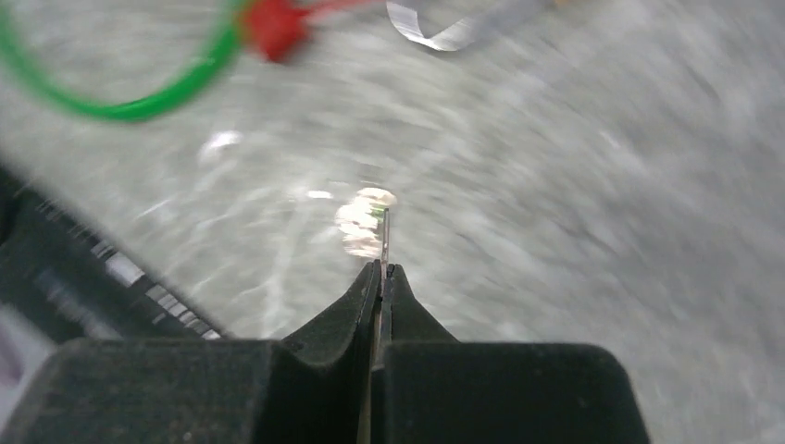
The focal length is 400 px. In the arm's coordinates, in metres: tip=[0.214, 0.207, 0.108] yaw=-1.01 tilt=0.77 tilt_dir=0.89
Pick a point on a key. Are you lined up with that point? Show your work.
Key: pixel (386, 231)
Spot straight below the gripper: (441, 228)
Gap right in the picture ≈ -0.035 m
Gap up in the picture ≈ -0.004 m
Picture right, in the arm's axes = (cos(yaw), sin(yaw)) = (cos(-1.01), sin(-1.01)) = (0.532, -0.847)
Picture up, in the arm's axes = (-sin(yaw), cos(yaw)) = (0.847, 0.532)
Move = gap right × picture right + gap up × picture up = -0.035 × (0.532, -0.847) + (-0.004) × (0.847, 0.532) = (-0.022, 0.028) m
Goal = tip + move = (0.214, 0.207) + (-0.022, 0.028) = (0.192, 0.235) m
Distance to move = √((-0.022)² + 0.028²) = 0.036 m
Lined up (within 0.02 m)? 0.036 ≥ 0.02, so no
